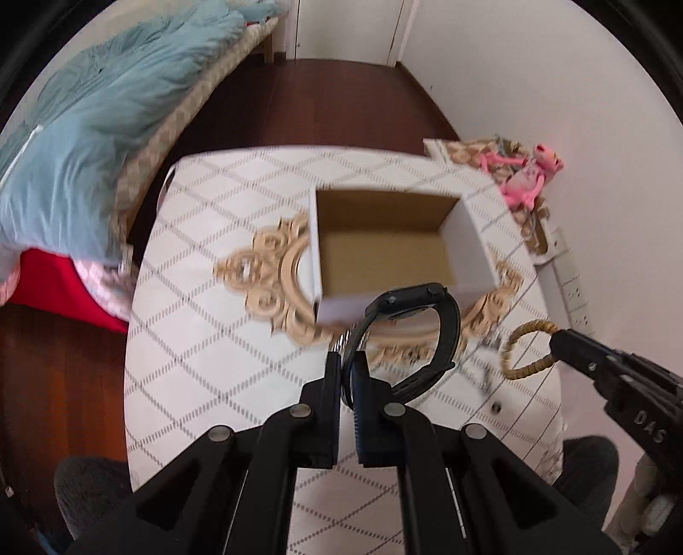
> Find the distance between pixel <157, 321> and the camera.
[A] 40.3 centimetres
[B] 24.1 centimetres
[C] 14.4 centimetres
[B]
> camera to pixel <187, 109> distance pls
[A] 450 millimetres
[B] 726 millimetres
[A]
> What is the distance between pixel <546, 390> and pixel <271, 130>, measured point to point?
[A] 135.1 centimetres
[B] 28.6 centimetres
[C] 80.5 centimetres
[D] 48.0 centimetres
[A]
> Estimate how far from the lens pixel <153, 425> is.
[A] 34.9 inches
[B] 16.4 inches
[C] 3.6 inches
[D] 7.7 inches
[D]
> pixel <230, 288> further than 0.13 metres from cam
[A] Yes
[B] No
[A]
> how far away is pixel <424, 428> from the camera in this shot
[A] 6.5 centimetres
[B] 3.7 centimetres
[A]
